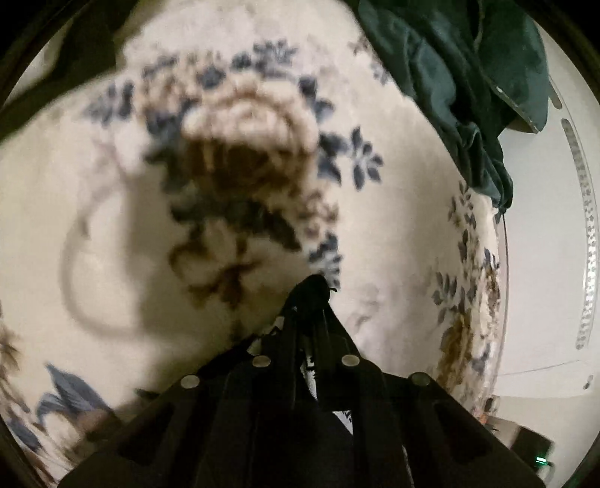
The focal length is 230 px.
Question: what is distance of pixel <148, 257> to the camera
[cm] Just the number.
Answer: 11.1

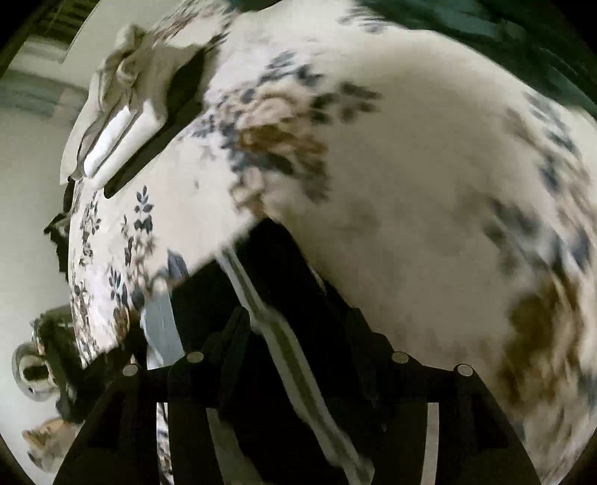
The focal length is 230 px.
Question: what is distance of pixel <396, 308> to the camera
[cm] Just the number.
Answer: 18.6

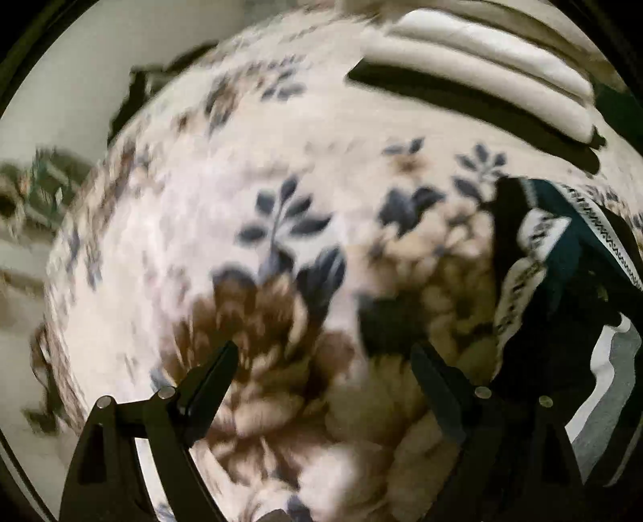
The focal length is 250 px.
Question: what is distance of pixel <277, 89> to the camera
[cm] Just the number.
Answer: 25.2

